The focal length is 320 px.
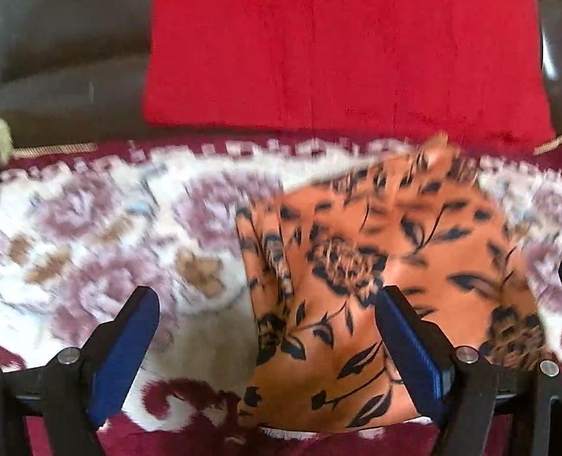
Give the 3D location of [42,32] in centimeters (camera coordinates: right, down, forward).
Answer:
(-48.4, -38.6, 41.6)

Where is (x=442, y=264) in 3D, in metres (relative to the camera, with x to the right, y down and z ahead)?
(0.128, 0.031, 0.228)

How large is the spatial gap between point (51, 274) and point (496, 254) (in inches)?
16.75

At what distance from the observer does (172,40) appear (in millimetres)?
435

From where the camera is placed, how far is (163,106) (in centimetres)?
45.9

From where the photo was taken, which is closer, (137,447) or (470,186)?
(137,447)

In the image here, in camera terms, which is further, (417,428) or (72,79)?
(72,79)

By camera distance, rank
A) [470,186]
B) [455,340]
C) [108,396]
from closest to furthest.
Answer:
[108,396] → [455,340] → [470,186]

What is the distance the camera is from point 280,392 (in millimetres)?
175

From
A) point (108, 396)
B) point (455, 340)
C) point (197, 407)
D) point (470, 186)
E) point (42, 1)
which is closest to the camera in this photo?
point (108, 396)

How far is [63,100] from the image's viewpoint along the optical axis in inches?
17.16

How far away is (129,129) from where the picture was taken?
0.465 meters

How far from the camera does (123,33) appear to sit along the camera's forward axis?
438 mm

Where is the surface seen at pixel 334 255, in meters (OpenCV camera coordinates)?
(0.042, 0.022, 0.247)

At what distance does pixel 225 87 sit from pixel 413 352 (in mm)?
479

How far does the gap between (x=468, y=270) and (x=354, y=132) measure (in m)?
0.327

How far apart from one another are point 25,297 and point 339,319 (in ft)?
1.004

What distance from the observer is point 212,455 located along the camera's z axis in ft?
0.627

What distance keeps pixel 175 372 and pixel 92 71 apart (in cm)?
50.6

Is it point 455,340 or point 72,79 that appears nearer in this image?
point 455,340

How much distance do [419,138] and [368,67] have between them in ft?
0.497

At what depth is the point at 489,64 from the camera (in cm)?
48.9

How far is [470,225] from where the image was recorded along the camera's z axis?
247 millimetres
